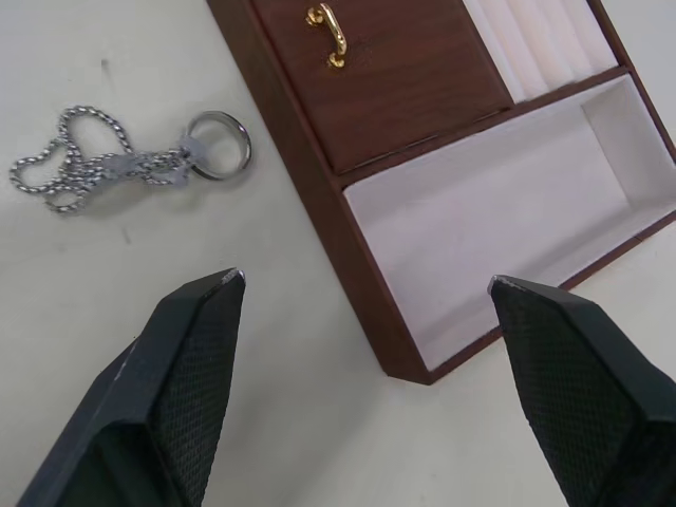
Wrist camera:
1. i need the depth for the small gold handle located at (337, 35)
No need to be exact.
The small gold handle located at (337, 35) sits about 12 cm away.
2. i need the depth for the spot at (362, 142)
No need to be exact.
The spot at (362, 142) sits about 13 cm away.
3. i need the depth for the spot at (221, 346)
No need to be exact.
The spot at (221, 346) sits about 8 cm away.
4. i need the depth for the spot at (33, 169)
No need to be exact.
The spot at (33, 169) sits about 11 cm away.
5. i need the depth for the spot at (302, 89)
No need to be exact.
The spot at (302, 89) sits about 12 cm away.
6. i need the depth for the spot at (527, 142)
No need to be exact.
The spot at (527, 142) sits about 17 cm away.
